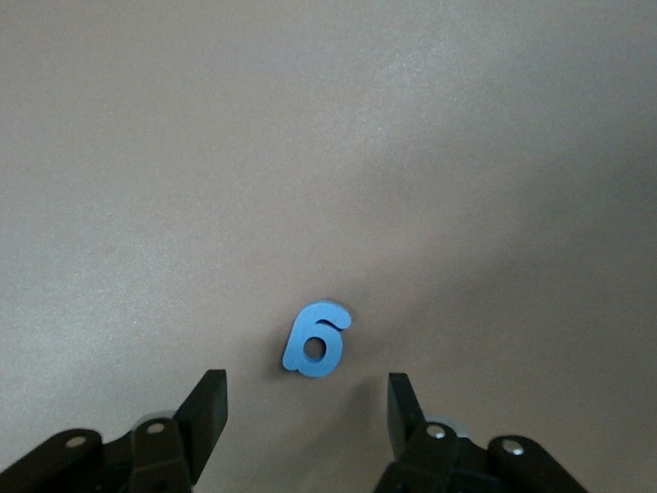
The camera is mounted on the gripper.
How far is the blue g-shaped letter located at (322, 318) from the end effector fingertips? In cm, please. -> Looks like 3.4 centimetres.
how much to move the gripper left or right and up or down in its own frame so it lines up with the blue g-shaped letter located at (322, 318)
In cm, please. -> Move 0.7 centimetres to the right and 3.3 centimetres up.
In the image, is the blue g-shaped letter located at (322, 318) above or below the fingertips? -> The blue g-shaped letter located at (322, 318) appears above the fingertips in the image.
